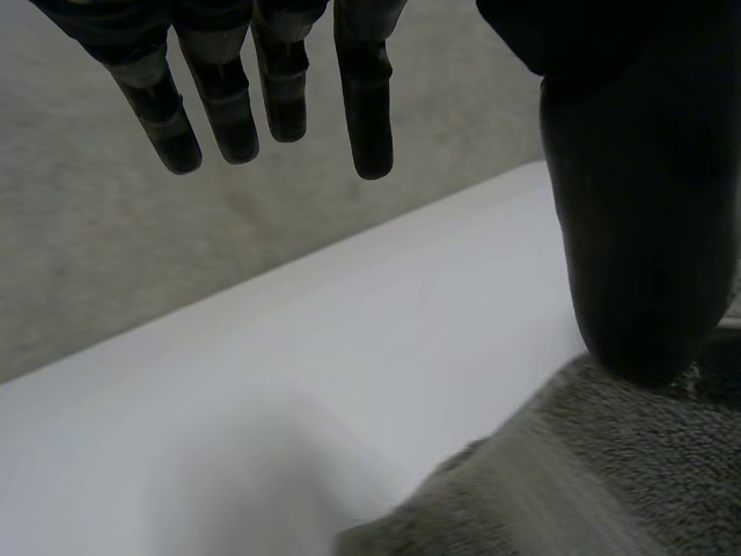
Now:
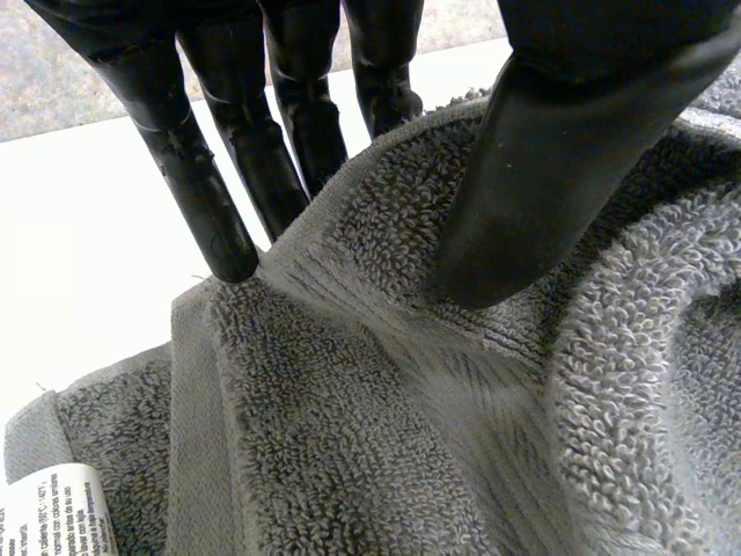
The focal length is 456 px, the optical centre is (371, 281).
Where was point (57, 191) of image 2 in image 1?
[59, 440]
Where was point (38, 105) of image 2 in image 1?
[38, 341]
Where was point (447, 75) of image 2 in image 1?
[418, 241]
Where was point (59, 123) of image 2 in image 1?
[58, 353]
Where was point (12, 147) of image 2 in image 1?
[11, 389]
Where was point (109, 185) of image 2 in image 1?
[112, 424]
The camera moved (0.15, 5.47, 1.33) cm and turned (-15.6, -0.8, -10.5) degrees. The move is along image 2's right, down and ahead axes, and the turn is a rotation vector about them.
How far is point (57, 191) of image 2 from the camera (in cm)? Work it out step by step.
In image 1: (59, 440)
Lens distortion: small
Corrected for the turn = (59, 440) rotated by (15.6, 0.8, 10.5) degrees = (68, 255)
Shift in y = 255 - 191 = 64 px
Pixels from centre = 255 - 281 = -26 px
Depth = (focal length * move down - pixels from centre * move ahead) / shift = (456 * 5.47 - (-26) * 1.33) / 64 = (2494.32 - (-34.58)) / 64 = 2528.9 / 64 = 39.5 cm
